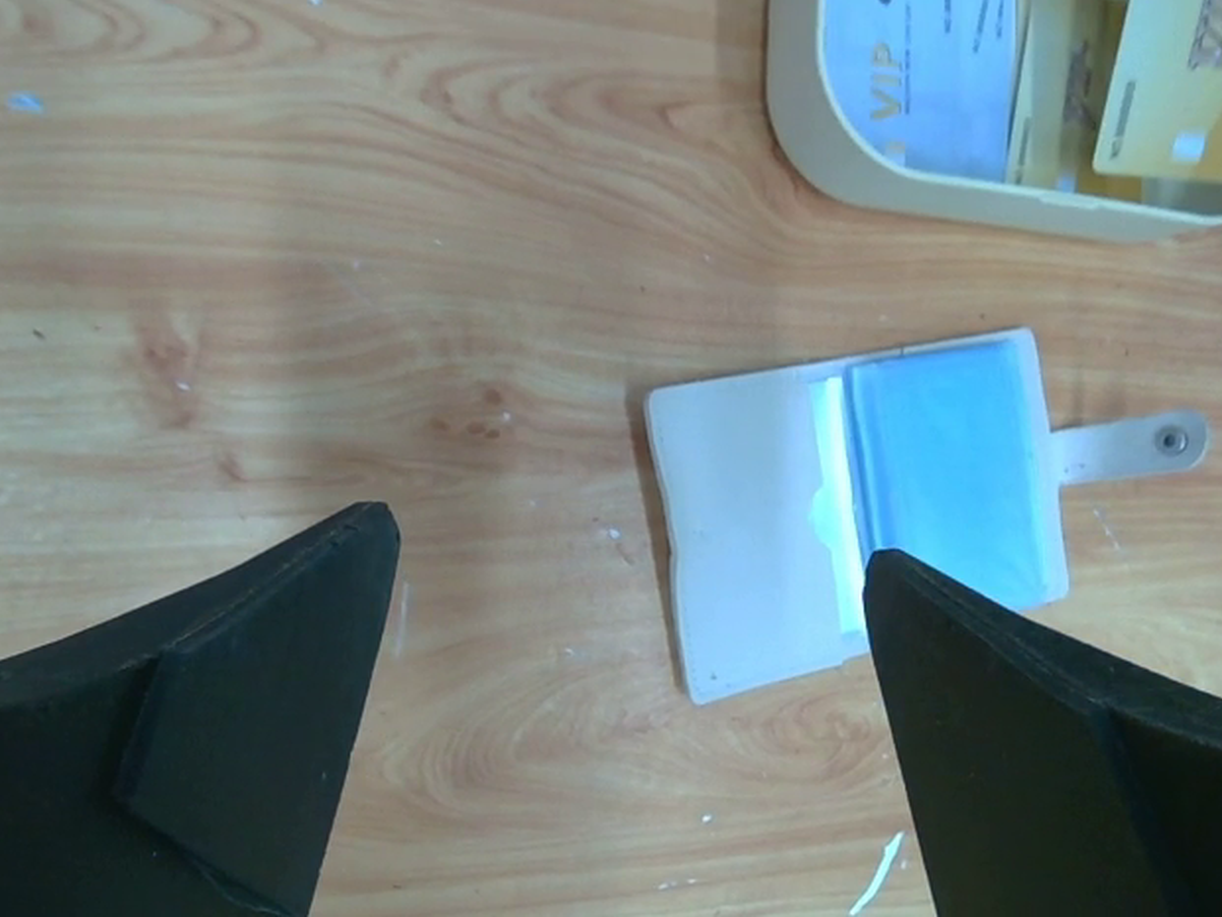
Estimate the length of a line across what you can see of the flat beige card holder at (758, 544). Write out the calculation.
Physical span ≈ 19.0 cm
Edge pixels: (669, 547), (1203, 461)
Span in pixels = √((1203 − 669)² + (547 − 461)²) = 541 px
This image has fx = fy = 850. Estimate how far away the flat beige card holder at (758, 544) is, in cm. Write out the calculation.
Distance from the camera = focal length × physical span ÷ span in pixels = 850 × 19.0 ÷ 541 = 29.9 cm
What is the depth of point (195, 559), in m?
0.240
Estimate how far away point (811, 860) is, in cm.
29.9
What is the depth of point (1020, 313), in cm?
32.1
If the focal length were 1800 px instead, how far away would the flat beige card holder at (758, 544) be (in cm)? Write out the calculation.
Distance from the camera = focal length × physical span ÷ span in pixels = 1800 × 19.0 ÷ 541 = 63.2 cm
